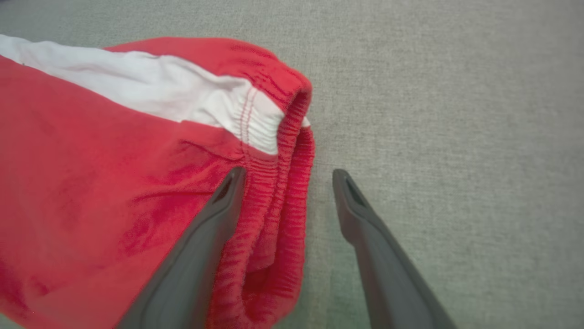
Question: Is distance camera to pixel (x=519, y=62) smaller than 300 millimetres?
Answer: Yes

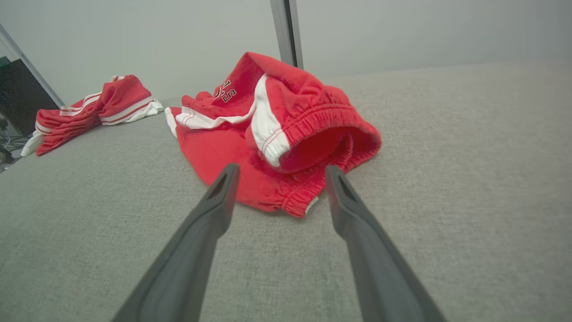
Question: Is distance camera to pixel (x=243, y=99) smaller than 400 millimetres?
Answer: Yes

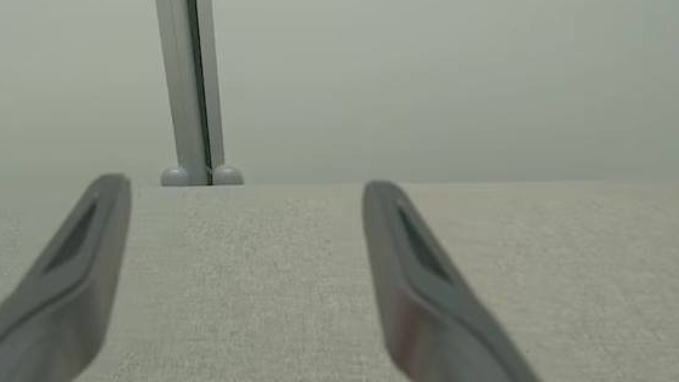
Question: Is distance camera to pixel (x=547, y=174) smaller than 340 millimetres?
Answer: No

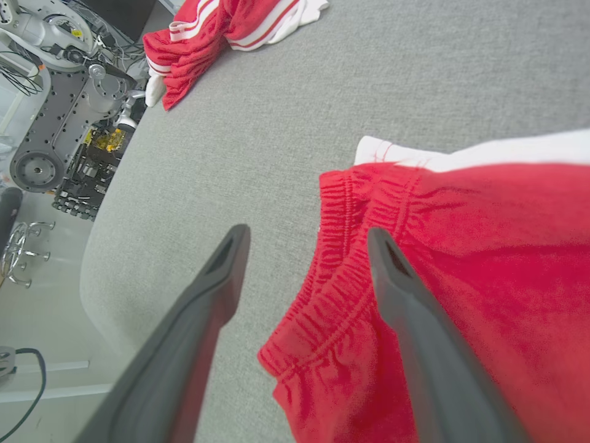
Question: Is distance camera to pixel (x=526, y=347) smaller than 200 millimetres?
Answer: Yes

